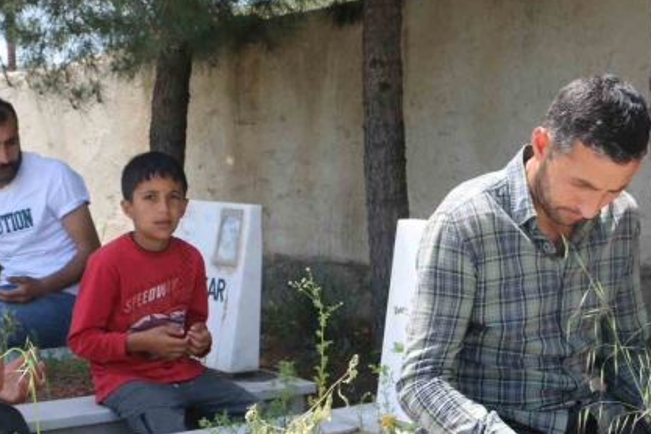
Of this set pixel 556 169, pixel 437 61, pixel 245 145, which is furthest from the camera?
pixel 245 145

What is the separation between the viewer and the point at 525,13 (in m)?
6.26

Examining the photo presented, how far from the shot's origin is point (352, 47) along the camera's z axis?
7.40m

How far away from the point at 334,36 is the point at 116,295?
156 inches

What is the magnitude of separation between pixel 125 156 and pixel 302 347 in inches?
154

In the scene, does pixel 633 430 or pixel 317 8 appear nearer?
pixel 633 430

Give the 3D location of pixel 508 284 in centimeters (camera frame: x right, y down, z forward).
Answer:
(43, 16, 269)

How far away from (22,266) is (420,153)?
2.75 m

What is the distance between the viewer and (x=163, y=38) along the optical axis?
5.74m

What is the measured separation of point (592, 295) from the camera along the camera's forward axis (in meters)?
2.82

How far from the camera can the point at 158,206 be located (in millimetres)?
3932

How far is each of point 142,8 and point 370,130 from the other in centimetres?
143

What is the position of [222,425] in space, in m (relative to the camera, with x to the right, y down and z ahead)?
(-0.33, 0.67, 3.60)

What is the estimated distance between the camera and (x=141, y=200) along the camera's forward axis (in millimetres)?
3957

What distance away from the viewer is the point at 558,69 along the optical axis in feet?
20.0

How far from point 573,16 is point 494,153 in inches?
34.5

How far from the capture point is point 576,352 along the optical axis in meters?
2.82

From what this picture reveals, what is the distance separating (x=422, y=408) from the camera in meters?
2.61

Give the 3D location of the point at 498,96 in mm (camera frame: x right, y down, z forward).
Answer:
(961, -674, 6403)

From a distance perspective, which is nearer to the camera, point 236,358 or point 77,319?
point 77,319

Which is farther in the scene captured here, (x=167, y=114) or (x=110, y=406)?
(x=167, y=114)

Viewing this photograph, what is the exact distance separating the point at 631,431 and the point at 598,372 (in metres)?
0.18

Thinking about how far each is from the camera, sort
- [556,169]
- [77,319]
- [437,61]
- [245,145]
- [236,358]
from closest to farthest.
[556,169] < [77,319] < [236,358] < [437,61] < [245,145]
